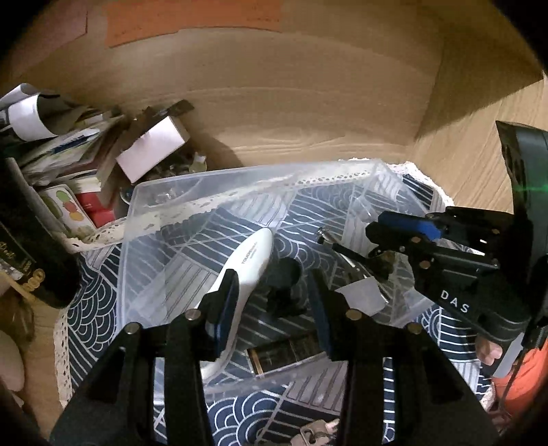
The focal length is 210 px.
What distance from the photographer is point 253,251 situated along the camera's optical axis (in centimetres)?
17.7

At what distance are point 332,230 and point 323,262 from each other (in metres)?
0.047

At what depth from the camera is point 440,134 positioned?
280 mm

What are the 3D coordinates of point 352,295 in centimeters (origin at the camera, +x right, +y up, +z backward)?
(6.0, -5.6, -14.4)

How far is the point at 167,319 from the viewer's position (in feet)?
0.483

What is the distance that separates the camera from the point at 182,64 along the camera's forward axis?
0.561ft

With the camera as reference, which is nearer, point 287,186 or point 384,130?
point 287,186

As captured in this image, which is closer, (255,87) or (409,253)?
(409,253)

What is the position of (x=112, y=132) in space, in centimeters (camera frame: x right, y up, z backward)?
(-15.6, 8.6, -14.6)

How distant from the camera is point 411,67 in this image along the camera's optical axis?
0.733ft

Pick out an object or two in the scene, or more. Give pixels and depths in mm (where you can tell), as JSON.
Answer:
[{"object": "small black microphone", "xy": [286, 285], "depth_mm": 169}, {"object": "dark lighter", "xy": [284, 353], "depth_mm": 132}, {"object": "white plug adapter", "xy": [363, 295], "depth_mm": 144}, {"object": "clear plastic bin", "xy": [171, 192]}]

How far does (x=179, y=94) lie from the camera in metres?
0.198

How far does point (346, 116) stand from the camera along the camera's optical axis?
0.285m

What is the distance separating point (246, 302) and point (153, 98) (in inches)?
9.56

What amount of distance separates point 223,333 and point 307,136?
291 mm

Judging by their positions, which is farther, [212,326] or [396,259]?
[396,259]

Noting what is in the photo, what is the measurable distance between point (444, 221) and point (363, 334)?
0.442 ft

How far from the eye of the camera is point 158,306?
0.490 ft
